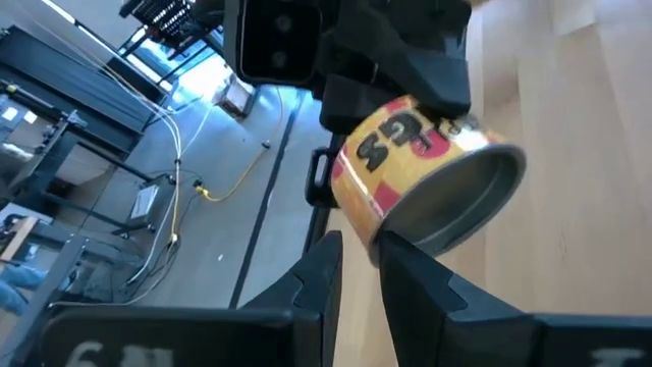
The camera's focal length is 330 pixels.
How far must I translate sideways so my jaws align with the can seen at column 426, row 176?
2.1 centimeters to the right

